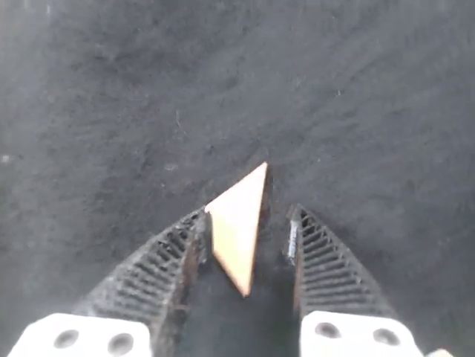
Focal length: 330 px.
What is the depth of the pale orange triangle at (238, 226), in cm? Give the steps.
Real span ≈ 1.6 cm
Edge pixels: (212, 223), (257, 229)
Apparent span = √((257 - 212)² + (229 - 223)²) = 45 px
Depth = focal length × real span / apparent span = 330 × 1.6 / 45 = 11.7 cm
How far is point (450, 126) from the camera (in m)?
0.12
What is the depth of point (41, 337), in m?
0.07
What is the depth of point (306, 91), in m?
0.13
